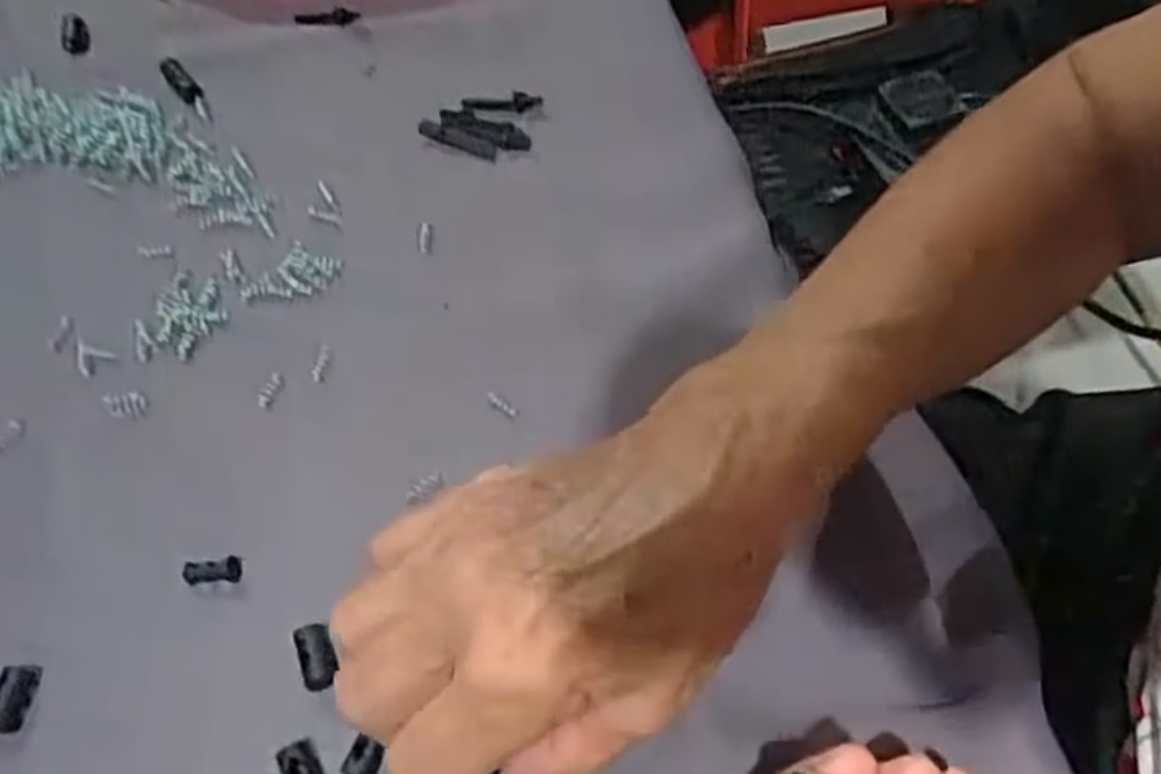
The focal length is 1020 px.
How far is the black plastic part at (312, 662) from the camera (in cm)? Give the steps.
Opposite edges: (307, 625), (325, 690)
Actual size ≈ 2.0 cm
Size in pixels = sqrt((325 - 307)^2 + (690 - 625)^2) = 67 px
Depth = focal length * actual size / size in pixels = 1020 * 2.0 / 67 = 30.4 cm
